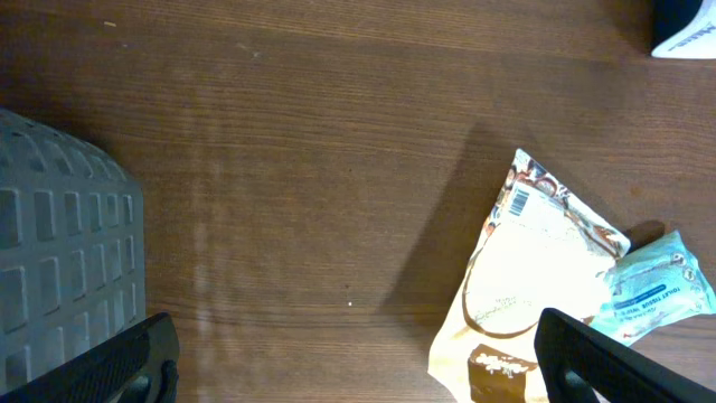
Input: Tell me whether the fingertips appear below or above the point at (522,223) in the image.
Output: Below
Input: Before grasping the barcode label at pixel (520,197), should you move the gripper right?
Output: Yep
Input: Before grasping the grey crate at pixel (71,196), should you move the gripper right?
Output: Nope
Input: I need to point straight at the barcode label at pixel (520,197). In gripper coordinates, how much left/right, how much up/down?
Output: Right: 14.4 cm, down: 6.7 cm
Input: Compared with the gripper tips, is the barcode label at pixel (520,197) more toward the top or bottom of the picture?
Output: Top
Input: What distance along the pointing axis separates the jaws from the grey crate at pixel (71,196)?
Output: 12.2 cm
